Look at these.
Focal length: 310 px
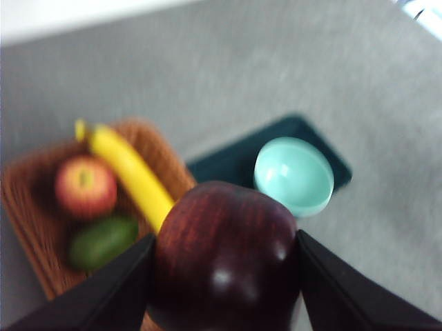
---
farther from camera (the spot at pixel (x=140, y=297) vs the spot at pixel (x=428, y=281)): The spot at pixel (x=428, y=281)
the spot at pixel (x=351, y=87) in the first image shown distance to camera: 66.3 cm
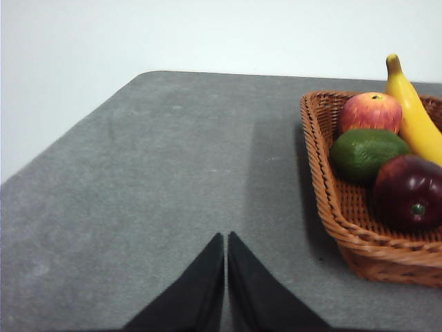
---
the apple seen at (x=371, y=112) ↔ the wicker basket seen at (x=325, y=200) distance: 17.1 cm
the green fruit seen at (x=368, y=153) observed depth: 31.0 cm
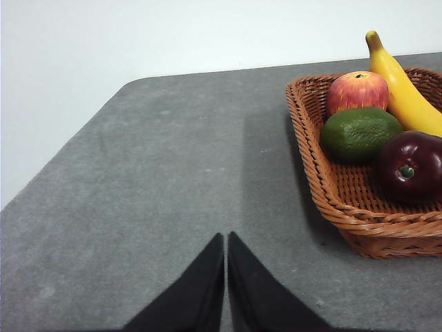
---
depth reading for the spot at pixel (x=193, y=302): 7.7 cm
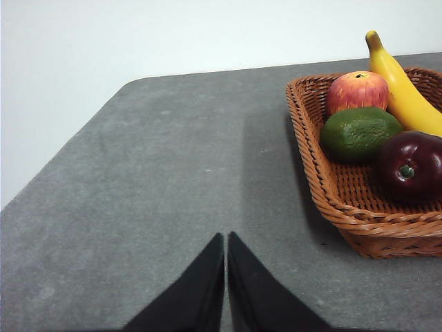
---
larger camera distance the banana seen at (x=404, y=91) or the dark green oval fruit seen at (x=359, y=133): The banana
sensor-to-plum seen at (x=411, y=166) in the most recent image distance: 25.1 cm
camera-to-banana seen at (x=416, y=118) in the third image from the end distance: 36.6 cm
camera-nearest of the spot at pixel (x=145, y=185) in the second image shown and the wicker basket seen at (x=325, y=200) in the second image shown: The wicker basket seen at (x=325, y=200) in the second image shown
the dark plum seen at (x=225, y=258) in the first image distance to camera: 9.4 cm
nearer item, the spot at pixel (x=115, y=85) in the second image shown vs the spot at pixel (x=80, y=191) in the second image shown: The spot at pixel (x=80, y=191) in the second image shown
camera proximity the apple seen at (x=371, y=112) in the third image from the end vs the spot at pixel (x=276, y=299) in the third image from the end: The spot at pixel (x=276, y=299) in the third image from the end
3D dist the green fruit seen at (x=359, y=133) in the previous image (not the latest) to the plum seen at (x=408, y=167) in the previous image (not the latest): 6.6 cm
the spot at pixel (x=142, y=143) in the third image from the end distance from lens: 42.8 cm
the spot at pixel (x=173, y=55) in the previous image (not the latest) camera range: 68.5 cm
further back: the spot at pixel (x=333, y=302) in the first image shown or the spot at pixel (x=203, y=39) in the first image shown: The spot at pixel (x=203, y=39) in the first image shown
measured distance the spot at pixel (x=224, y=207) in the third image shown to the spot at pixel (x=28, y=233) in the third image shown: 19.5 cm
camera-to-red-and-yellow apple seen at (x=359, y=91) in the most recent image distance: 35.2 cm
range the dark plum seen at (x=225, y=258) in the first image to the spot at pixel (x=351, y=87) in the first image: 65.7 cm
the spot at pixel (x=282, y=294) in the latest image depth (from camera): 7.9 cm
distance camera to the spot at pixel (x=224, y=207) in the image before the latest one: 31.6 cm
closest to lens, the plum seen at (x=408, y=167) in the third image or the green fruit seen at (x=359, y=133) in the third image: The plum
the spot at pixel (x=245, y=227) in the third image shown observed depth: 29.0 cm
